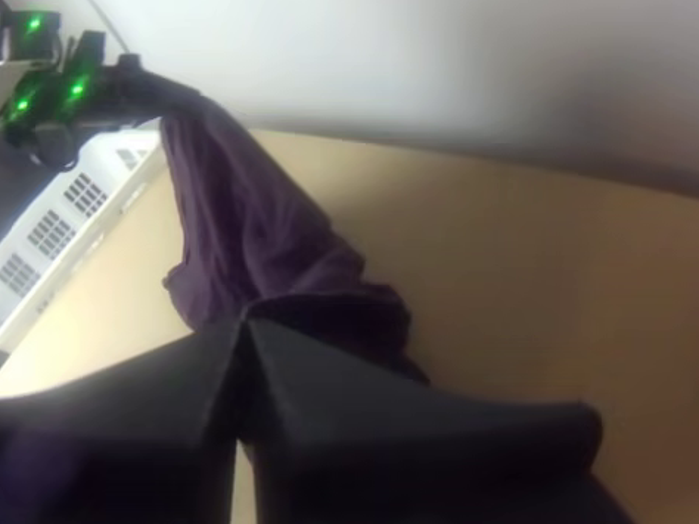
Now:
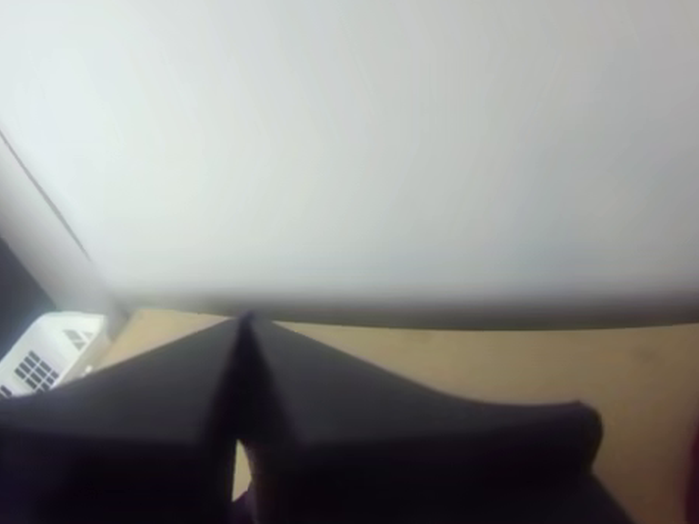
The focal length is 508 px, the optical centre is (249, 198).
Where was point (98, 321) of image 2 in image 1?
[152, 137]
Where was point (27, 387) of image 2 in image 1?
[74, 210]
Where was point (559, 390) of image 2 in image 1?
[635, 249]
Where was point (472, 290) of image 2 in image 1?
[548, 134]
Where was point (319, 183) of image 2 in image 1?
out of view
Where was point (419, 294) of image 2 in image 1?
[493, 130]
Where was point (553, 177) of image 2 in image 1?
[647, 28]
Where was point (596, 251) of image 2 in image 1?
[678, 117]
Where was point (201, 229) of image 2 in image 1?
[268, 43]
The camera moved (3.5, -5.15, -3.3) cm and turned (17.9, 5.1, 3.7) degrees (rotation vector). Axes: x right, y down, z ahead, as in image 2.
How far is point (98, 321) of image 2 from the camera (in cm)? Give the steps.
Match in image 1: (152, 137)
Lens distortion: too large to triangulate
Estimated depth ≈ 102.2 cm
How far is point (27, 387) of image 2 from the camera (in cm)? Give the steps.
Match in image 1: (74, 210)
Lens distortion: too large to triangulate
Estimated depth ≈ 117.1 cm
